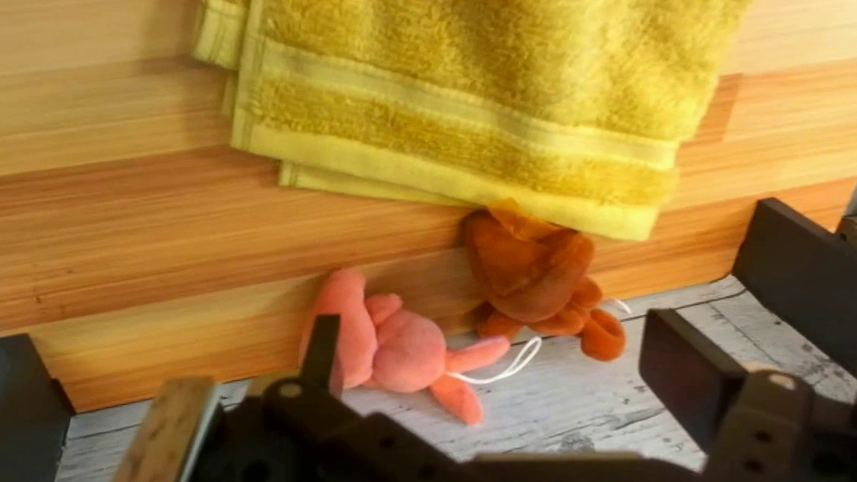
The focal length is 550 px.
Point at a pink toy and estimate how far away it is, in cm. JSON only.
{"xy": [408, 351], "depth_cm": 22.3}
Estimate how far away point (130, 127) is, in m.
0.18
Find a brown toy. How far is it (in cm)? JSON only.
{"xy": [524, 275], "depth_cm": 21.6}
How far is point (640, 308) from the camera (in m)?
0.27
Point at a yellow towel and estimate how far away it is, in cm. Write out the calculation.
Pixel: (495, 98)
Endpoints: (232, 120), (699, 120)
Span in the image = 699 − 232 = 467 px
Actual span ≈ 16.0 cm
Depth = focal length × actual span / span in the image = 550 × 16.0 / 467 = 18.8 cm
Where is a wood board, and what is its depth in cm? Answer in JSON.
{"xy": [109, 225], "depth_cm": 19.5}
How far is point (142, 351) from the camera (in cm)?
22.6
